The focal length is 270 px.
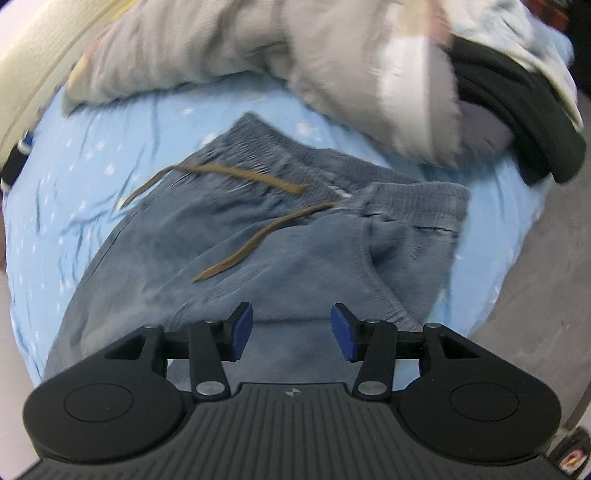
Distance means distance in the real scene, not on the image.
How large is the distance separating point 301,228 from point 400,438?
24.2 centimetres

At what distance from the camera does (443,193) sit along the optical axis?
21.1 cm

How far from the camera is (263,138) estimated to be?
0.350 meters

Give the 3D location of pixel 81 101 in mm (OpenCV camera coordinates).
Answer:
(-678, -449, 603)

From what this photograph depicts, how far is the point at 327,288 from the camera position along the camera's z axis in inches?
8.70

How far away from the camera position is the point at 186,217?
336 millimetres

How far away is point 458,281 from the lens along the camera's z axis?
250mm

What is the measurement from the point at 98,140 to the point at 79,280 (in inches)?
14.28

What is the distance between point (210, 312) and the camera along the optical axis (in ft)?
0.798

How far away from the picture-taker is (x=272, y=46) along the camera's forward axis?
1.053 ft

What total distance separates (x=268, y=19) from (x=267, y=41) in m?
0.036

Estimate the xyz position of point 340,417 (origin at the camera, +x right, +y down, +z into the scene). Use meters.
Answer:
(0.010, 0.036, 0.047)

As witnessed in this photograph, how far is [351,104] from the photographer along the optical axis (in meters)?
0.255

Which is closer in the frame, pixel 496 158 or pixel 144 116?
pixel 496 158

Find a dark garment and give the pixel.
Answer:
(517, 122)

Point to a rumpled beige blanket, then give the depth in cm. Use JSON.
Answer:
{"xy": [229, 48], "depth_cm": 31.9}

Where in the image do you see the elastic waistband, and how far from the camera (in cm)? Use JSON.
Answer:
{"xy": [414, 203], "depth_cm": 22.0}

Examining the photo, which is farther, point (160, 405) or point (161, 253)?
point (161, 253)

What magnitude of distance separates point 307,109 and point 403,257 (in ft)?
0.888

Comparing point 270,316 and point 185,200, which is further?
point 185,200

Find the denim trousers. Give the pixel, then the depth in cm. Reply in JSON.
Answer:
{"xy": [281, 236], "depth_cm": 28.2}
